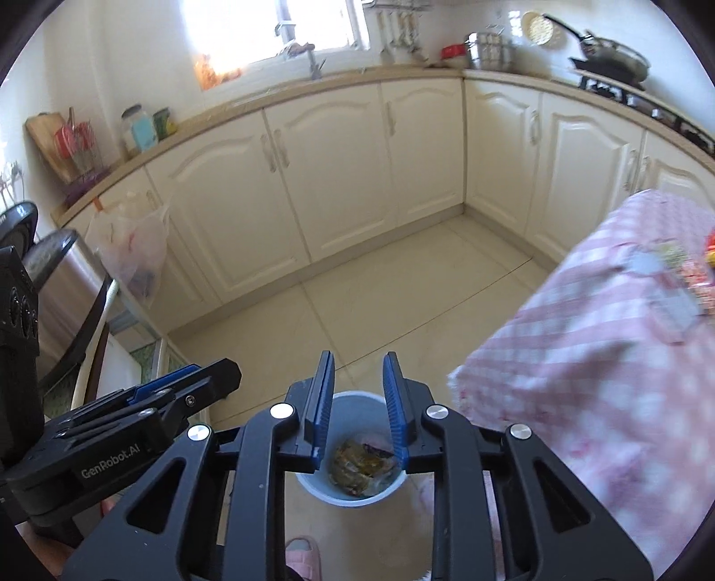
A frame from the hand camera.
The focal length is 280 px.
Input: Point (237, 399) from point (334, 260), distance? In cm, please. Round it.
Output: Point (237, 399) and point (334, 260) sit about 71 cm from each other.
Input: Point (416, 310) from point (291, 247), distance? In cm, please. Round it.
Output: Point (416, 310) and point (291, 247) sit about 55 cm from each other.
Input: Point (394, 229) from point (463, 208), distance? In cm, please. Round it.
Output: Point (394, 229) and point (463, 208) sit about 45 cm from each other.
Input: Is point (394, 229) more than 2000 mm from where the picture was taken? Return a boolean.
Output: false
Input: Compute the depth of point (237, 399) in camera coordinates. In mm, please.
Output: Point (237, 399) has a depth from the camera of 858 mm.
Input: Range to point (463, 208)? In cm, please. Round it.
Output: From where the picture was taken, point (463, 208) is about 138 cm away.
